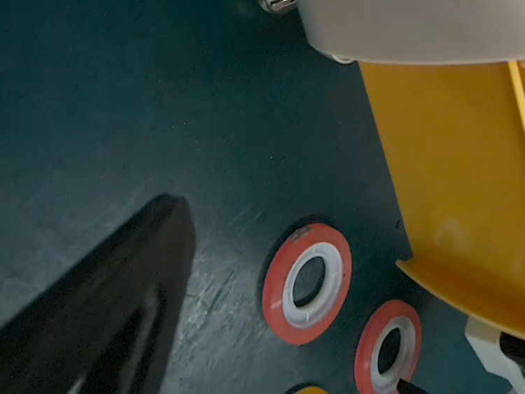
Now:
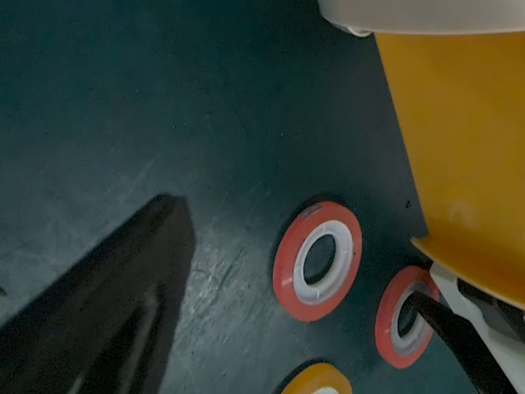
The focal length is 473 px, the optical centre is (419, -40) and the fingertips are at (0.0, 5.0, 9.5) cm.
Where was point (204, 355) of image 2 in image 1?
[193, 381]
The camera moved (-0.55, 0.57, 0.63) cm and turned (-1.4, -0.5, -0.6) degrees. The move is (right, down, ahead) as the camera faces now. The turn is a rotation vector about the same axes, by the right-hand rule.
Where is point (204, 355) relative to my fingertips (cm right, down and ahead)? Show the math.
Same point in image 1: (193, 381)
Lens distortion: small
Without the rotation = (193, 381) rotated by (1.4, 0.5, 0.6) degrees = (198, 357)
Disparity in x = 198 - 204 = -6 px, too small to triangulate
Depth: about 21.8 cm
Right of the camera: about -10.0 cm
Down from the camera: about 17.1 cm
From the fingertips = (right, down, depth) - fingertips = (-10.0, 17.1, 21.8) - (0.0, 5.0, 9.5) = (-10.0, 12.1, 12.3) cm
If I closed now, would that point be between the fingertips? no
